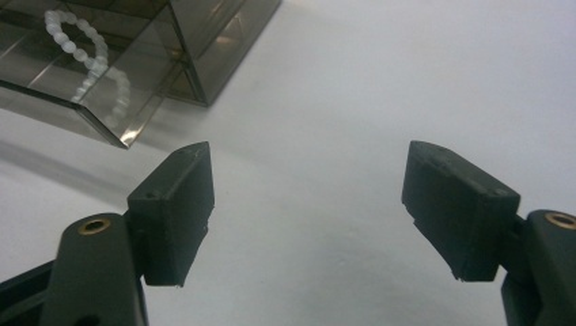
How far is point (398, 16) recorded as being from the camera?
0.234 m

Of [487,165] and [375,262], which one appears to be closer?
[375,262]

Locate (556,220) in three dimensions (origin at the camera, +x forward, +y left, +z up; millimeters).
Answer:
(65, -60, -13)

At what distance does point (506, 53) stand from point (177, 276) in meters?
0.250

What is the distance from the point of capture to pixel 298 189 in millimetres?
160

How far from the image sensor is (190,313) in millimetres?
132

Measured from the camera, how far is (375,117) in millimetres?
183

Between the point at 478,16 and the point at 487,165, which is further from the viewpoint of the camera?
the point at 478,16

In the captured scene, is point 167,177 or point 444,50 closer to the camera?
point 167,177

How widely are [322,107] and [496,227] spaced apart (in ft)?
0.431

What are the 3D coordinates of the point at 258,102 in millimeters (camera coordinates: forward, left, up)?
(193, 19, 39)

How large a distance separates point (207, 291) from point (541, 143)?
0.653 feet

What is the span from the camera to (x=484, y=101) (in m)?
0.186

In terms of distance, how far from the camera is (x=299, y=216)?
0.500ft

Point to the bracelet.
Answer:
[88, 57]

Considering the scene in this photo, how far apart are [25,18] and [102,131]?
0.492 ft

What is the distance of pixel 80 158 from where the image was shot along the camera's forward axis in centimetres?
17.6

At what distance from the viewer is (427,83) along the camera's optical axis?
7.71 inches
